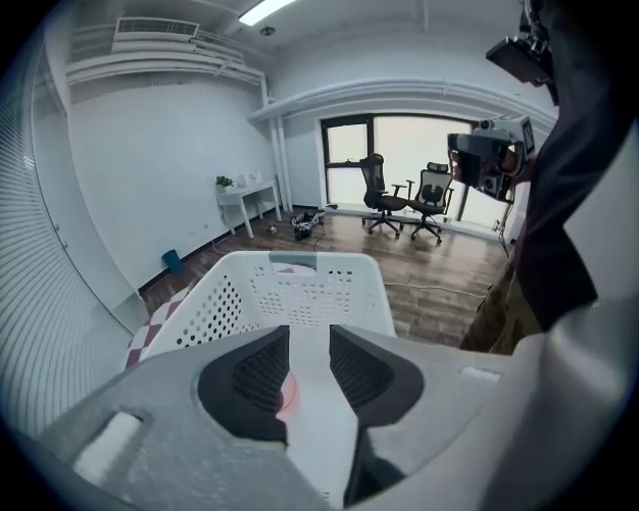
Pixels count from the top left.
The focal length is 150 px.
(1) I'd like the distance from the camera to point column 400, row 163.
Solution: The depth is 235 centimetres.
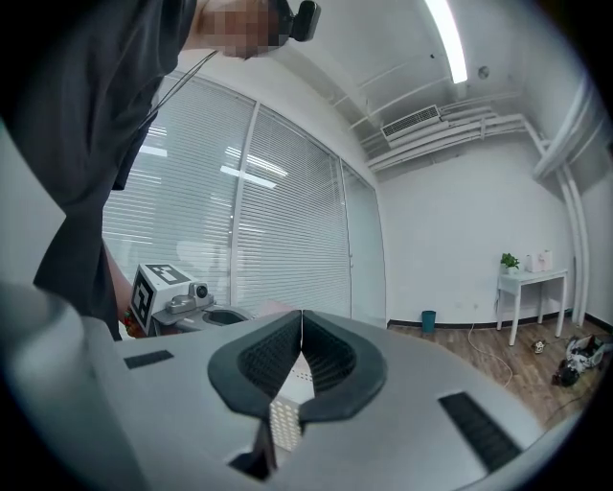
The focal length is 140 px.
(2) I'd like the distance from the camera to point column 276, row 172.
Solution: The depth is 99 centimetres.
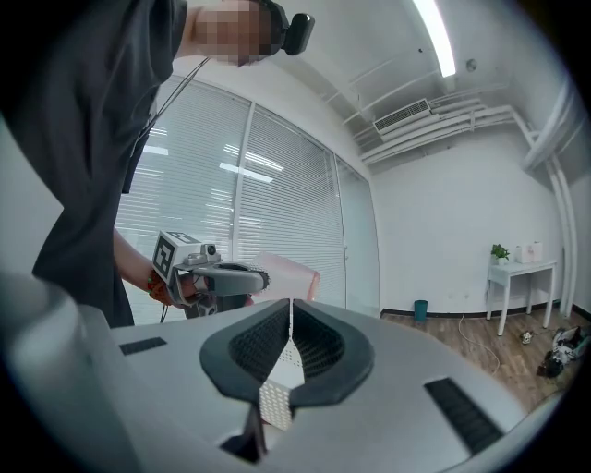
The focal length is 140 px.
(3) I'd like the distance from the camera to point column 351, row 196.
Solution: The depth is 175 centimetres.
